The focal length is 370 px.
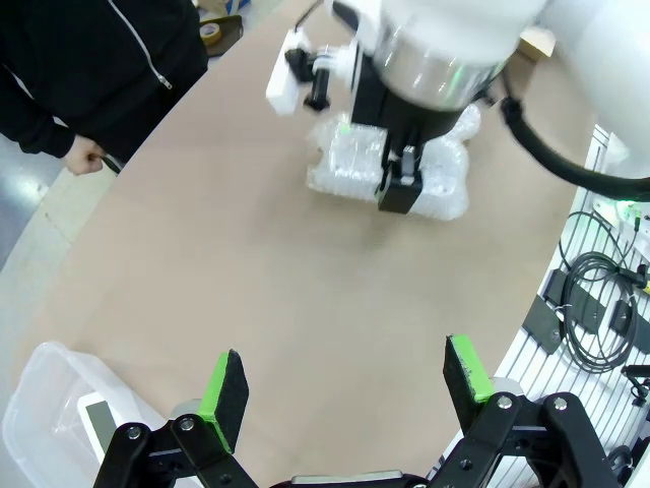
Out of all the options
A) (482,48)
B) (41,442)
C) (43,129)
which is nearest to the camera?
(482,48)

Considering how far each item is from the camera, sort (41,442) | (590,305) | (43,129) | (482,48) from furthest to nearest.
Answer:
(590,305), (43,129), (41,442), (482,48)

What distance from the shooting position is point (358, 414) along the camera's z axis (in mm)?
421

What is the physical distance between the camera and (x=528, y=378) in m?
0.56

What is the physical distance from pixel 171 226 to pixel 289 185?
0.565 ft

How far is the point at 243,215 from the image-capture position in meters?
0.47

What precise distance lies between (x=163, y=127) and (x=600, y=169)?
87.3 cm

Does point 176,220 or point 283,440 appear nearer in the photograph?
point 283,440

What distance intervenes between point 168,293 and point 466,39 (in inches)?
17.27

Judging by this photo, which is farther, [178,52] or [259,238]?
[178,52]

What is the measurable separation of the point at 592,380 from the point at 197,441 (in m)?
0.76

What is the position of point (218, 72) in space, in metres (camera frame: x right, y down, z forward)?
(-0.167, -0.280, 0.525)

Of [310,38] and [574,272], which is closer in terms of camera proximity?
[310,38]

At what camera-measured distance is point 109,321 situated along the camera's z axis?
445 mm

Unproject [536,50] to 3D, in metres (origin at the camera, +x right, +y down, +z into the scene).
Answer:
(0.371, -0.346, 0.499)

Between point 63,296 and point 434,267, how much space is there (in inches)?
21.06

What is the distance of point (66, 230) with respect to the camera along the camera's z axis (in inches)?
55.15

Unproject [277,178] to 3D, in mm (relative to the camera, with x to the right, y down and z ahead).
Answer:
(-62, -94, 485)

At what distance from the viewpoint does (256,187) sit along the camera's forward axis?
48.2 cm

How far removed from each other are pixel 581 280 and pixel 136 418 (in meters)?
0.76

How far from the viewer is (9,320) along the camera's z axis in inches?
51.27

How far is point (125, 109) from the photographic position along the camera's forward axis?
21.19 inches

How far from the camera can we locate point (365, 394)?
0.43 m
